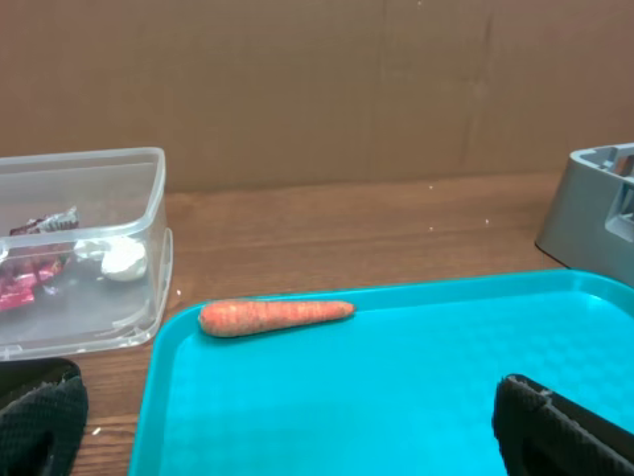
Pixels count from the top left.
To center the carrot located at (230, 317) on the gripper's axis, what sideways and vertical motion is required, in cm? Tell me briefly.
Shift 4.8 cm left and 12.9 cm down.
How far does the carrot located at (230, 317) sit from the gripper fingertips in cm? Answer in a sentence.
The Euclidean distance from the gripper fingertips to the carrot is 24.4 cm.
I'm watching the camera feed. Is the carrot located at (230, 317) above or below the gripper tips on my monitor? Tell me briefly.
In the picture, the carrot located at (230, 317) is above the gripper tips.
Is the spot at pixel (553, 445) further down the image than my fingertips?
Yes.
